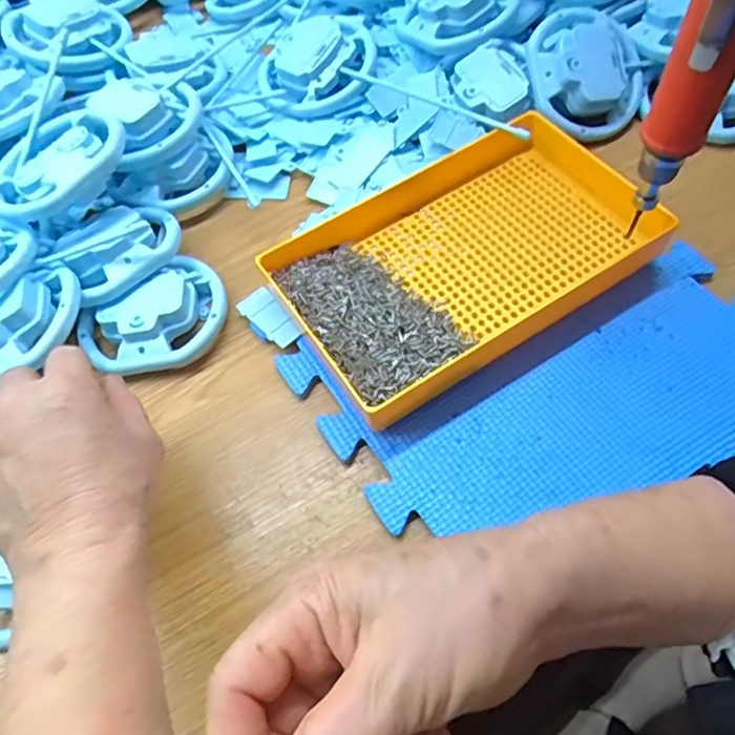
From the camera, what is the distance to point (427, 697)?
176 mm

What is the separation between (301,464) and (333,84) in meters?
0.334

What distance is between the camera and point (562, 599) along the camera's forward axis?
0.656 feet

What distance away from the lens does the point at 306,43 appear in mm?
529

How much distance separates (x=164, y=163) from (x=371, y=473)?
29.1 centimetres

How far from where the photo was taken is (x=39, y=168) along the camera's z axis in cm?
43.3

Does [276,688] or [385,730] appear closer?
[385,730]

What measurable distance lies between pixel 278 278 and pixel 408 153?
16.9 centimetres

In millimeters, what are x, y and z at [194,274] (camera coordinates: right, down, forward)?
(-126, -68, 451)

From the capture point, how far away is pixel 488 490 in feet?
1.186

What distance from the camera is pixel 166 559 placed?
0.358 meters

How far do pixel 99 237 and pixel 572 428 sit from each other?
0.348 meters

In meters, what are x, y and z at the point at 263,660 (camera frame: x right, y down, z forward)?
(-0.033, 0.092, 0.193)

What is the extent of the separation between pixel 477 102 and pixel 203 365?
30.3 centimetres

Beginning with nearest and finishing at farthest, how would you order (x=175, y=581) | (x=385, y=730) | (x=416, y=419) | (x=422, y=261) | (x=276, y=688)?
1. (x=385, y=730)
2. (x=276, y=688)
3. (x=175, y=581)
4. (x=416, y=419)
5. (x=422, y=261)

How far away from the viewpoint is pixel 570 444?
14.79 inches

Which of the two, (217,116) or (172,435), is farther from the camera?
(217,116)

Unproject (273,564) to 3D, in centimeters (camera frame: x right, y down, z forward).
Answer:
(-5.4, 11.4, 35.7)

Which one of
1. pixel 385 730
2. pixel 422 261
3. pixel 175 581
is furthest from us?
pixel 422 261

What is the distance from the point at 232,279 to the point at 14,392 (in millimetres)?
208

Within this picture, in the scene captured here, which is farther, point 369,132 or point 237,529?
point 369,132

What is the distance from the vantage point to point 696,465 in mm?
365

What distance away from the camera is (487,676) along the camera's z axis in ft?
0.603
